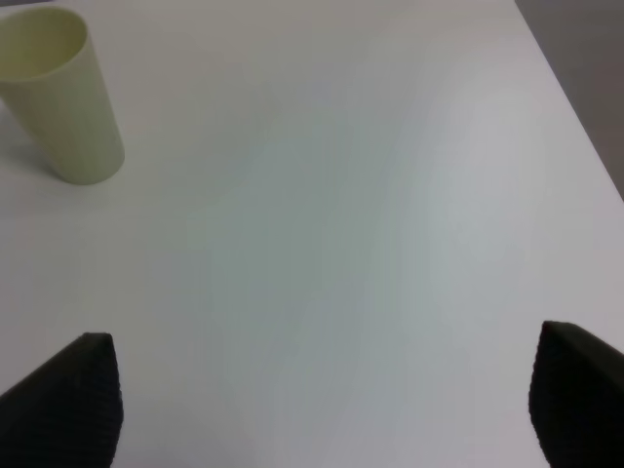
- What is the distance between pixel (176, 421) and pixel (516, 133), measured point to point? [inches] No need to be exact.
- Looks like 14 in.
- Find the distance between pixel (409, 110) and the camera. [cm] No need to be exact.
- Its depth is about 52 cm.
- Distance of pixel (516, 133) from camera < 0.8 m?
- Yes
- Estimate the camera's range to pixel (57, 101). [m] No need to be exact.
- Around 0.38 m.
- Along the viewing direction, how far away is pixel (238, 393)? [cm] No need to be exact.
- The depth is 36 cm.
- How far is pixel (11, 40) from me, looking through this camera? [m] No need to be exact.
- It's about 0.40 m away.
